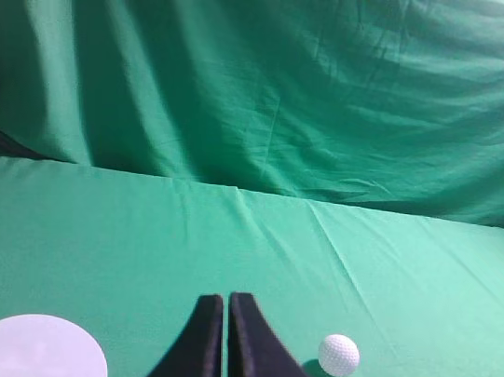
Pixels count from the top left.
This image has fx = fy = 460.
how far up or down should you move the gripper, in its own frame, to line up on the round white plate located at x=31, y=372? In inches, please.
Down: 7.3 inches.

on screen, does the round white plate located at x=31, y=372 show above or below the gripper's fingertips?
Below.

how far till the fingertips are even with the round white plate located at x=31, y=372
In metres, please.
0.199 metres.

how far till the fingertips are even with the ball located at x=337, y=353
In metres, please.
0.253 metres.

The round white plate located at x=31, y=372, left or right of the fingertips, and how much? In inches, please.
Left: 6.2 inches.

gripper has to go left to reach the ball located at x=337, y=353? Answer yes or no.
No.

